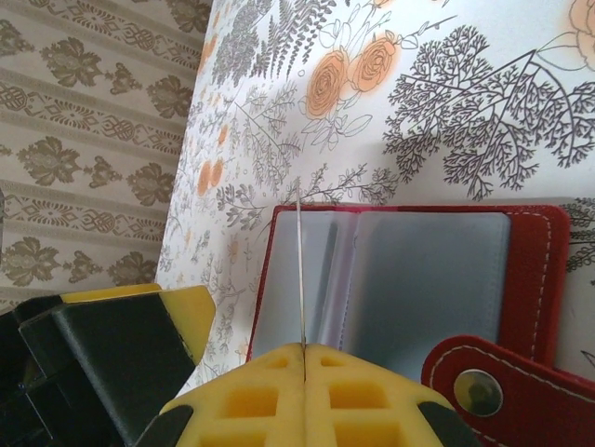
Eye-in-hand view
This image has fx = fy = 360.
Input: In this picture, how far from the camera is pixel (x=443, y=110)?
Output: 13.5 cm
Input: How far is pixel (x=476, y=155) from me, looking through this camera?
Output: 12.1 cm
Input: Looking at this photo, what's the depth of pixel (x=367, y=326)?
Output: 13.7 cm
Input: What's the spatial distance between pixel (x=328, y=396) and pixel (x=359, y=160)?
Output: 12.5 cm
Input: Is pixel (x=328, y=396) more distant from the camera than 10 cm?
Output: no
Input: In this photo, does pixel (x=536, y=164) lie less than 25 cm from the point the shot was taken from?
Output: yes
